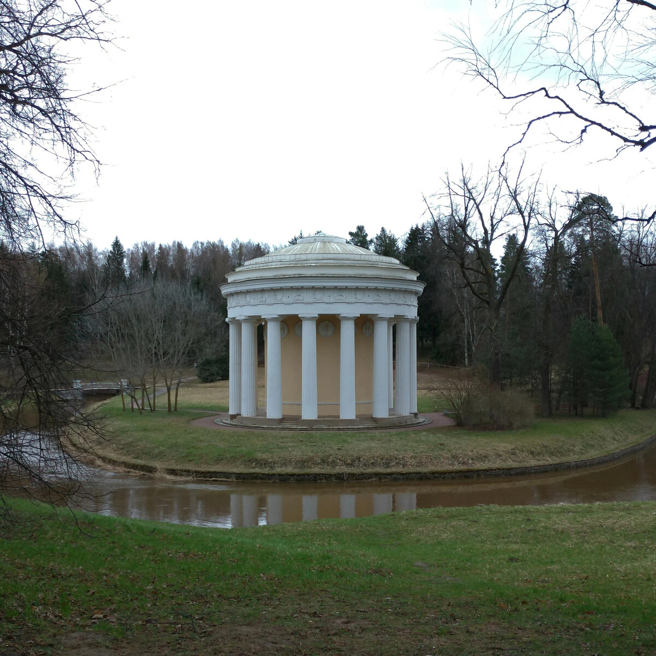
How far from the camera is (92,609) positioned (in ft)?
26.6

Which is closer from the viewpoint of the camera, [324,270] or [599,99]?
[599,99]

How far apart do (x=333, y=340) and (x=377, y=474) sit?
9106 mm

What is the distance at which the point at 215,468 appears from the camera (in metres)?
24.7

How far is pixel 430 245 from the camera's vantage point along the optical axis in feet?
241

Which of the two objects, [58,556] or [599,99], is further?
[58,556]

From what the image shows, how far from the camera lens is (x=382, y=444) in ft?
85.7

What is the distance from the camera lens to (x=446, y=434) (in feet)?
93.7

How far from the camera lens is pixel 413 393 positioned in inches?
1309

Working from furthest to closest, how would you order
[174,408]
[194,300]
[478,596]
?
[194,300] → [174,408] → [478,596]

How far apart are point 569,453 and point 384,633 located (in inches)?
906

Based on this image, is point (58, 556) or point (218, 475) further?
point (218, 475)

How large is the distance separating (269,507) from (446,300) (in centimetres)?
4754

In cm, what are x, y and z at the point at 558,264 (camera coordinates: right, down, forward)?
(1521, -420, 4625)

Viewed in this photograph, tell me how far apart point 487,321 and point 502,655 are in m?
33.3

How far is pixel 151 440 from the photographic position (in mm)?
28312

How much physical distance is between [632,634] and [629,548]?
18.3 feet

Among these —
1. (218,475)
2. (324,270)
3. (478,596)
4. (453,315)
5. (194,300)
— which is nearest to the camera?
(478,596)

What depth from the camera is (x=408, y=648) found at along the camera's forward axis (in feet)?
23.3

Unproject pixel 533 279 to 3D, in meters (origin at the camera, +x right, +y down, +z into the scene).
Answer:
(15.82, -3.77, 54.00)

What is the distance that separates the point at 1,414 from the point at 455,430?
80.1ft

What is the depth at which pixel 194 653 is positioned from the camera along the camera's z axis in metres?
6.82

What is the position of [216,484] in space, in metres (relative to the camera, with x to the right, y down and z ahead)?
(-3.72, 5.24, 23.44)
